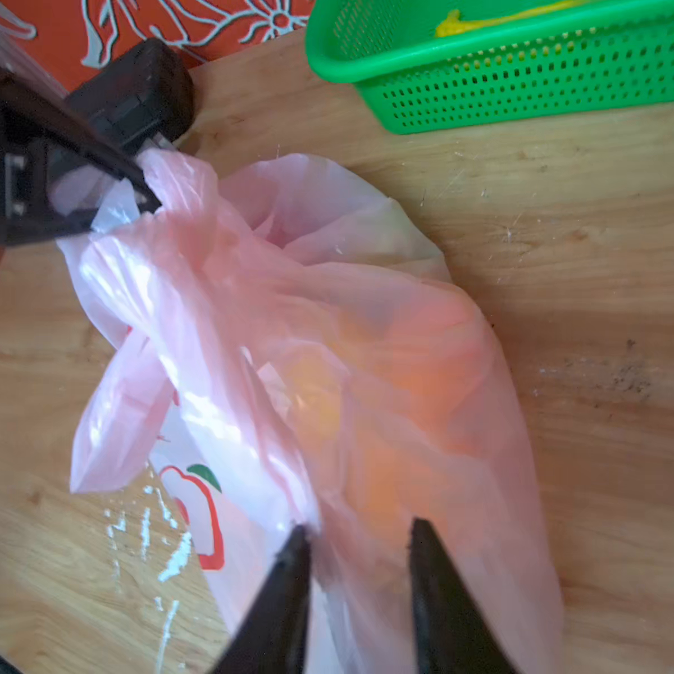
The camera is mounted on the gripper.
What translation, sideways and vertical only, points the jaws at the green basket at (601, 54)? Measure in m. No need to be exact.
The offset is 0.15 m to the right and 0.13 m up.
Report the distance the green basket lies ahead of the fingertips along the gripper's heading. Measure in m. No need to be exact.
0.23 m forward.
